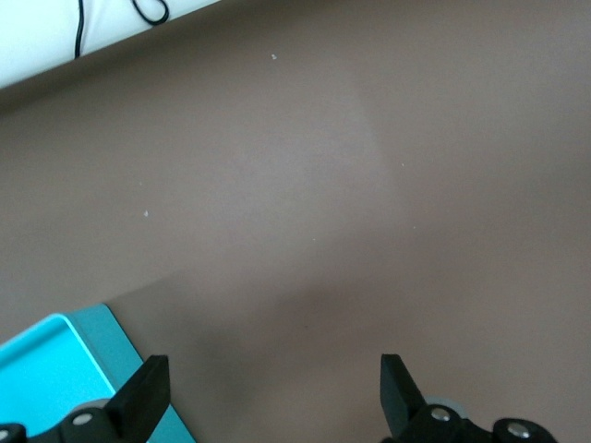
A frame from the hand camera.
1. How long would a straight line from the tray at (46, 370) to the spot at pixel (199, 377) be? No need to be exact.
21 centimetres
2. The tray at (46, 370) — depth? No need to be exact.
48 centimetres
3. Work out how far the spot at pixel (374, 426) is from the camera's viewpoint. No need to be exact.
51 centimetres
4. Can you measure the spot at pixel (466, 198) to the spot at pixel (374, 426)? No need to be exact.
35 centimetres
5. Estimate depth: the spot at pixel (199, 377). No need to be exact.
50 centimetres
